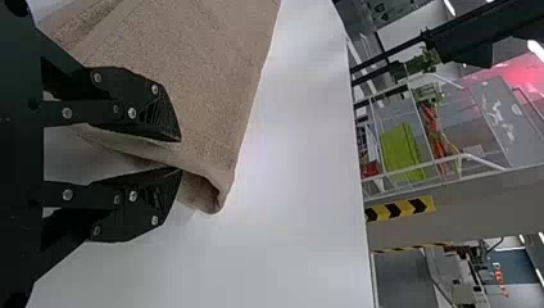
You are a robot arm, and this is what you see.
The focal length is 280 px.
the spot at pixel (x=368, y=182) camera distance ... 209.6 cm
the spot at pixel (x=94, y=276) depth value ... 17.2 cm
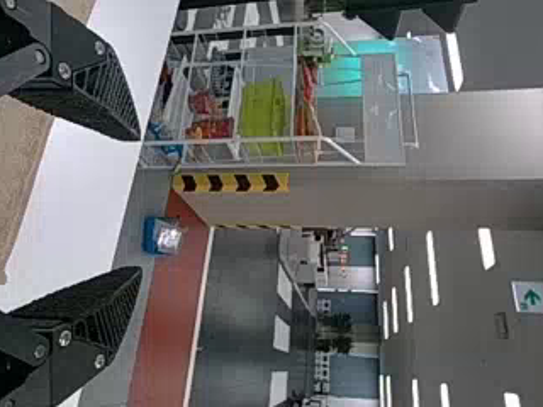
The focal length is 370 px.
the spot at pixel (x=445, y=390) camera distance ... 545.6 cm
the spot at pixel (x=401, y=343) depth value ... 922.9 cm
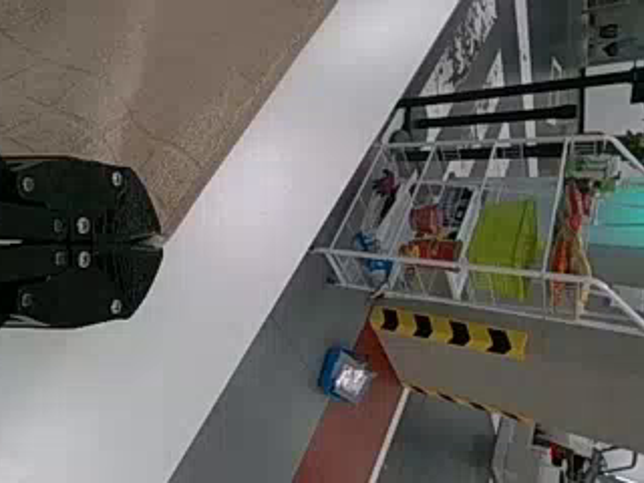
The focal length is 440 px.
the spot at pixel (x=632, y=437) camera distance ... 215.5 cm
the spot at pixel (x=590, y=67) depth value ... 1104.2 cm
